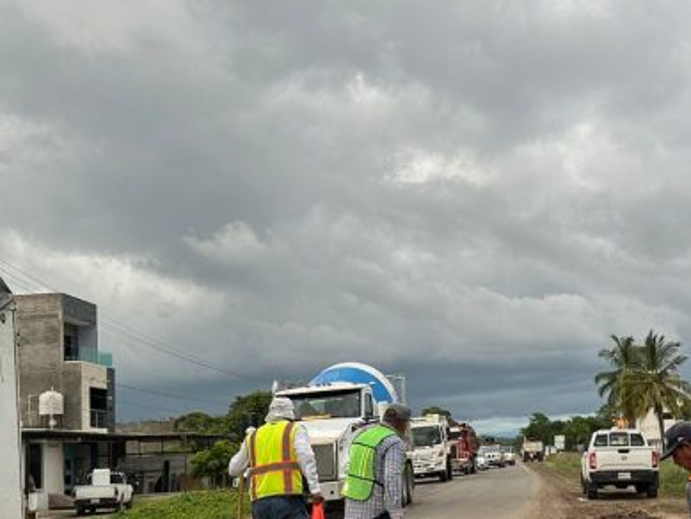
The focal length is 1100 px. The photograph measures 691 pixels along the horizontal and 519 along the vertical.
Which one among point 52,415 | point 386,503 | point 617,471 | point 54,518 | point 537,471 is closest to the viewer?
point 386,503

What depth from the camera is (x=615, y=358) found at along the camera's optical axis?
77280mm

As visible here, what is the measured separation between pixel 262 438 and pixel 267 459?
214 millimetres

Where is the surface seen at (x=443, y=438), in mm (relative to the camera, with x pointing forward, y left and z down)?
(44085, -3960, 7268)

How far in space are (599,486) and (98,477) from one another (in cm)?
2415

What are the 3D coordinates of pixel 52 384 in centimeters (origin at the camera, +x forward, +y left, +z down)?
(5846, 1468, 650)

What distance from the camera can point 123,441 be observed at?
64.2 meters

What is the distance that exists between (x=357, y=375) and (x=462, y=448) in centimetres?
3965

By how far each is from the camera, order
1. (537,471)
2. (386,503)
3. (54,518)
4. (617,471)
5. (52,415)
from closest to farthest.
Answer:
(386,503) < (617,471) < (54,518) < (52,415) < (537,471)

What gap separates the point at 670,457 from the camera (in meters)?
6.70

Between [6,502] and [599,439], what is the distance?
25.0 meters

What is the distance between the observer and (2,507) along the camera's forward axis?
9.28 metres

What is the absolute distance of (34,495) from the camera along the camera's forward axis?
46.9 m

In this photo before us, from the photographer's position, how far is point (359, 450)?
8480mm

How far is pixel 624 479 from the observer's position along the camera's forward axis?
1213 inches

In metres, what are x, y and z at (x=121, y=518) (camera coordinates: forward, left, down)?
(33.99, 6.65, 7.84)

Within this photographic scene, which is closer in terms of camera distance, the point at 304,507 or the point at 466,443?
the point at 304,507

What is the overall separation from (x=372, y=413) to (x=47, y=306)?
123 ft

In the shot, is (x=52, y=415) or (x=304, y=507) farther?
(x=52, y=415)

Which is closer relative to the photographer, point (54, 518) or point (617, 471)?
point (617, 471)

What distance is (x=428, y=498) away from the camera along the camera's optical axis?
3351 cm

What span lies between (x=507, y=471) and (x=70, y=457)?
26445 mm

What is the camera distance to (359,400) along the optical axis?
25201 millimetres
